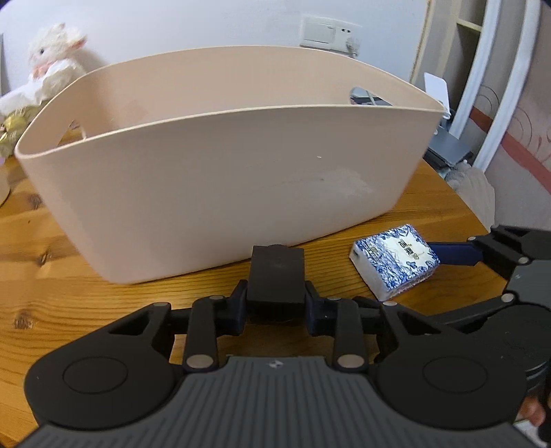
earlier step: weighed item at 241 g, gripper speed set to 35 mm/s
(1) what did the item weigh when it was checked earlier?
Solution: 241 g
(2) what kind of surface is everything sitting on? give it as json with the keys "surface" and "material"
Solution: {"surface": "table", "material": "wood"}
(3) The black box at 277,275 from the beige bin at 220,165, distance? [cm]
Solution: 6.7 centimetres
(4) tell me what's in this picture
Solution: a black gripper has a small dark object between its jaws in front of a big pale bin, with a blue and white patterned block by a second black gripper on the right.
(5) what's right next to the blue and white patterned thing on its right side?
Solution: another black gripper
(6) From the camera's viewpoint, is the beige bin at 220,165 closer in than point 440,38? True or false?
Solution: true
